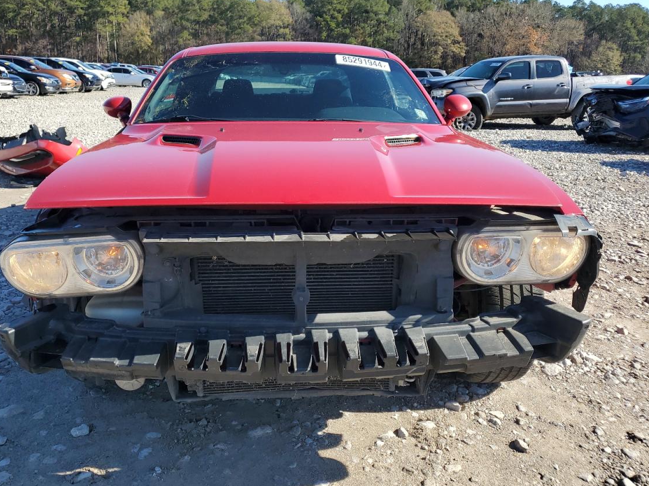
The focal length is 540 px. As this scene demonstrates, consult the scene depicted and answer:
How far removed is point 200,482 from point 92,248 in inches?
39.5

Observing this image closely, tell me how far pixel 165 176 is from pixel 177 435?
1169 millimetres

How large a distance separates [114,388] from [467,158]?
1.97 meters

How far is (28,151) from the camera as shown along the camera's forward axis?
647 cm

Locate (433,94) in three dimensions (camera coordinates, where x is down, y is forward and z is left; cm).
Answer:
(-306, 1125, -224)

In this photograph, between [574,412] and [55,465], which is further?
[574,412]

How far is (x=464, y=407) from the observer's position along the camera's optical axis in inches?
102

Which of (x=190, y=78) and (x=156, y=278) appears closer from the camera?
(x=156, y=278)

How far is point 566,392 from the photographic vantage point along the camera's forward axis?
2.73 metres

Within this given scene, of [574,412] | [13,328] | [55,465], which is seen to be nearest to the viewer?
[13,328]

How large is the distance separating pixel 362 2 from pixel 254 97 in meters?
75.2

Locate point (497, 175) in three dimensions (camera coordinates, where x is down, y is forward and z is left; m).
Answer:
(-0.25, 2.02, -0.64)

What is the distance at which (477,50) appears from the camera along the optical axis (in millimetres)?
56952

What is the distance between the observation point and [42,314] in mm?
1883

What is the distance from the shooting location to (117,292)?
1.88 metres

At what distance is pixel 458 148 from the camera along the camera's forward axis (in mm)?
2390

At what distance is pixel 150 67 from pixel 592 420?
1651 inches

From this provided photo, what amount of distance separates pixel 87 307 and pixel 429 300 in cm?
127

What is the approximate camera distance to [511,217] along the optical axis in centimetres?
189

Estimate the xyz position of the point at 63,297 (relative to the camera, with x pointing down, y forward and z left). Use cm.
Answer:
(20, 190, 93)

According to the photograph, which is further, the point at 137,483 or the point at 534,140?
the point at 534,140

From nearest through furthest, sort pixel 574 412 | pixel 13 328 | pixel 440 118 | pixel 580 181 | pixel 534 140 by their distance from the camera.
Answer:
1. pixel 13 328
2. pixel 574 412
3. pixel 440 118
4. pixel 580 181
5. pixel 534 140

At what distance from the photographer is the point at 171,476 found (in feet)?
6.93
